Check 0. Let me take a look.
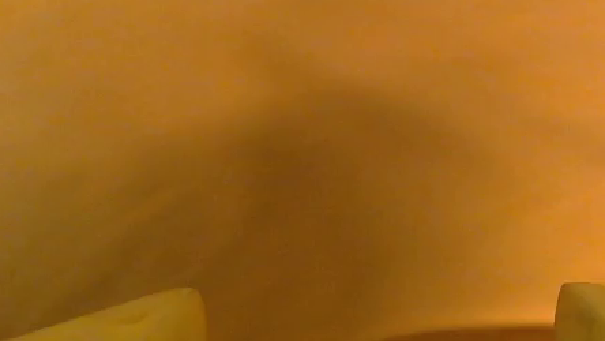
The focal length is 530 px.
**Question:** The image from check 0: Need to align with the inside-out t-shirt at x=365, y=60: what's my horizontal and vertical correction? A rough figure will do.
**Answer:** You'd go 0 cm to the left and 1 cm up.

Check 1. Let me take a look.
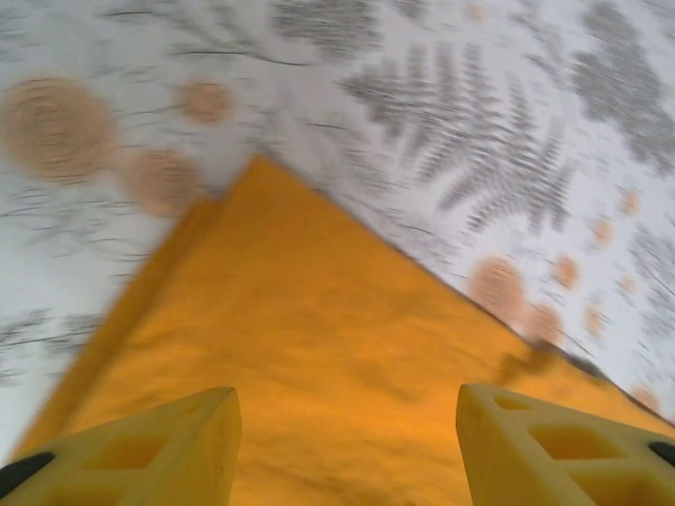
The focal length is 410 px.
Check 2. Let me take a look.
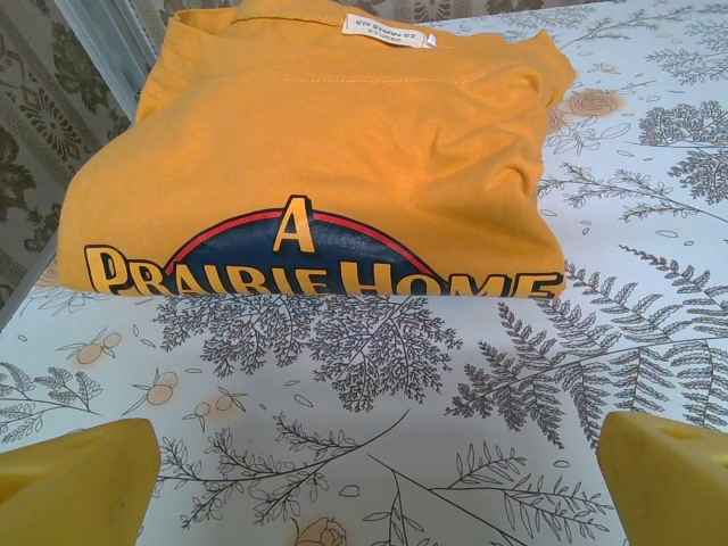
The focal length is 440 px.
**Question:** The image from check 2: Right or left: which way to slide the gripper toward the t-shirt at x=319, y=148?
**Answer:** It's left for the t-shirt at x=319, y=148.

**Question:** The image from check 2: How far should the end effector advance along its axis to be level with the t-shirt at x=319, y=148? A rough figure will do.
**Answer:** Approximately 12 cm.

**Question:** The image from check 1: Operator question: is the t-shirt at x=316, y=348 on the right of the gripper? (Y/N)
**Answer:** N

